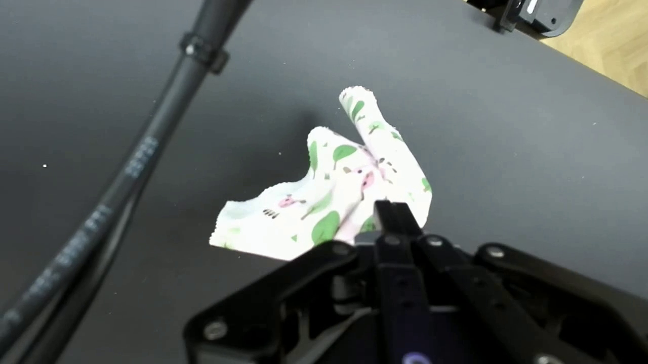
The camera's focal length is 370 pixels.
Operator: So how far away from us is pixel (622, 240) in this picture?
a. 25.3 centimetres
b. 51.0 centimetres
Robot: b.
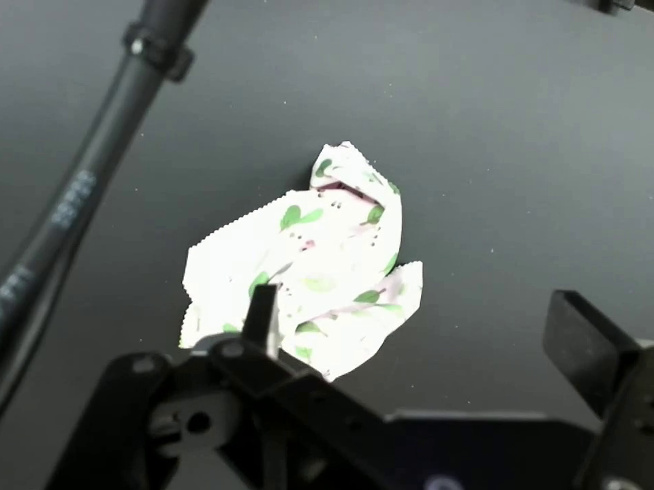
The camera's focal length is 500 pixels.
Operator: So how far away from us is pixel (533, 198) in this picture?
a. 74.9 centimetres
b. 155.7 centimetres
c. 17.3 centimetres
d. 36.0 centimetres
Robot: d.
